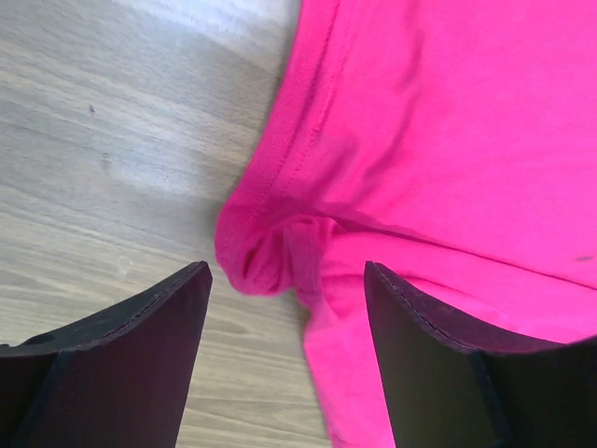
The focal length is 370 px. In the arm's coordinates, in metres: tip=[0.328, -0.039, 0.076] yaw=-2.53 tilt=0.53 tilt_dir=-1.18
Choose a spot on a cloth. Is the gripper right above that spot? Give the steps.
Cloth: pixel (427, 147)
Going straight down, the gripper lands at: (277, 221)
Offset right in the image ≈ 0.082 m
Offset up in the image ≈ 0.039 m
Image right, in the arm's axes = (cos(yaw), sin(yaw)) = (cos(-2.53), sin(-2.53)) = (-0.819, -0.574)
Image up, in the arm's axes = (-sin(yaw), cos(yaw)) = (0.574, -0.819)
Move = offset right × image right + offset up × image up = 0.082 × (-0.819, -0.574) + 0.039 × (0.574, -0.819) = (-0.045, -0.079) m
Goal = tip + move = (0.328, -0.039) + (-0.045, -0.079) = (0.283, -0.118) m
Length of the move = √((-0.045)² + (-0.079)²) = 0.091 m
Lined up (within 0.02 m)? 0.091 ≥ 0.02, so no
